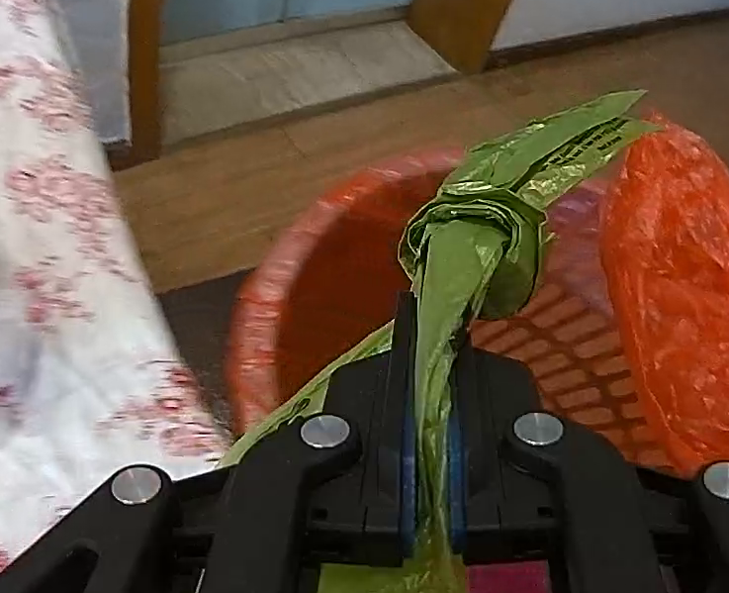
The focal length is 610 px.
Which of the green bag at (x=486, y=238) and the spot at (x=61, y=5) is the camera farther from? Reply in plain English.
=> The spot at (x=61, y=5) is more distant.
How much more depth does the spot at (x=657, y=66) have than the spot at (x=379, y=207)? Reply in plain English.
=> About 68.9 inches further away.
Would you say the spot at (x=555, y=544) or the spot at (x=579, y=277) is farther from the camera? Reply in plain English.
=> The spot at (x=579, y=277) is deeper.
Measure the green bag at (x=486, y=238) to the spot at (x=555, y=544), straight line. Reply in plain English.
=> Close to 2.6 inches.
